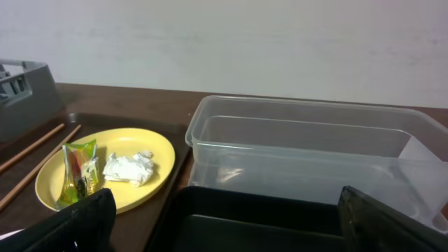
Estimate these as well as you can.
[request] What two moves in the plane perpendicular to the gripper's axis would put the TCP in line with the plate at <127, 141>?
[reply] It's 17.1 cm left and 12.3 cm down.
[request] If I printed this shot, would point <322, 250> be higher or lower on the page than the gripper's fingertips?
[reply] In the shot, point <322, 250> appears lower than the gripper's fingertips.
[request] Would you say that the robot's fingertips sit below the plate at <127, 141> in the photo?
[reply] Yes.
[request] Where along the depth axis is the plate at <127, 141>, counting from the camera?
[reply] 40.5 cm.
